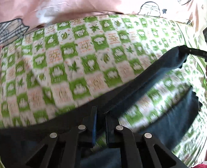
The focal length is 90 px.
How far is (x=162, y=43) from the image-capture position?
0.902ft

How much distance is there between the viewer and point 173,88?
217mm

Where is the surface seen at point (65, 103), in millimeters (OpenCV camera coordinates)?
(-69, 36, 158)

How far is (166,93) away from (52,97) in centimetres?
27.0

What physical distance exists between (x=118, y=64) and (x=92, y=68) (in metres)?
0.06

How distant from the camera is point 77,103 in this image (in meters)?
0.16

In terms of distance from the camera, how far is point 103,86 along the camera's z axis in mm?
189

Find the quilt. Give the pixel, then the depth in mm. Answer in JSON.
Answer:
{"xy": [72, 57], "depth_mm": 185}

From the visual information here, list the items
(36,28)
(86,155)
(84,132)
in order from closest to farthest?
(84,132) → (86,155) → (36,28)

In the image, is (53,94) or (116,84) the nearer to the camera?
(53,94)

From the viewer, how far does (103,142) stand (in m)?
0.13

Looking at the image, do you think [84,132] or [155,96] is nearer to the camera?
[84,132]

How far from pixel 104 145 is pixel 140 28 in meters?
0.34

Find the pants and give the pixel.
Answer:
(155, 73)

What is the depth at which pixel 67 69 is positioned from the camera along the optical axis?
17.8 cm

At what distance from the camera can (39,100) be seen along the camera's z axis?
14.6 cm

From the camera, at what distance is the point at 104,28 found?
0.701 feet

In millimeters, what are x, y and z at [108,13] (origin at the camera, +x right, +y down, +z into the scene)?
(16, -219, 228)

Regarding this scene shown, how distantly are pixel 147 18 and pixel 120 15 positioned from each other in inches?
5.22
